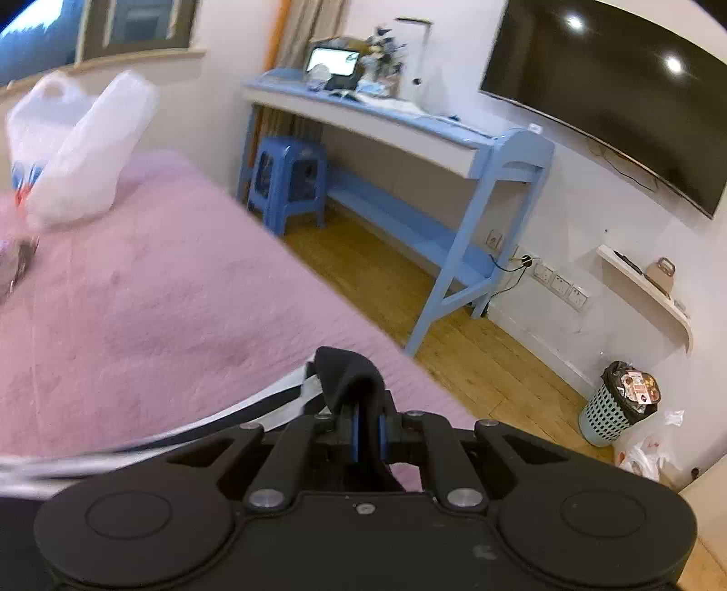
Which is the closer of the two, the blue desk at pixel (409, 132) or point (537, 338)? blue desk at pixel (409, 132)
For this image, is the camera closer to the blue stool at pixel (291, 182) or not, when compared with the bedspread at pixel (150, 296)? No
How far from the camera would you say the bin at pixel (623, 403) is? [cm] 84.1
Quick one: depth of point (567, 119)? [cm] 84.5
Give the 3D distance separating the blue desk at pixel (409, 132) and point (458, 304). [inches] 24.8
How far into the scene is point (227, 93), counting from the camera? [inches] 53.8
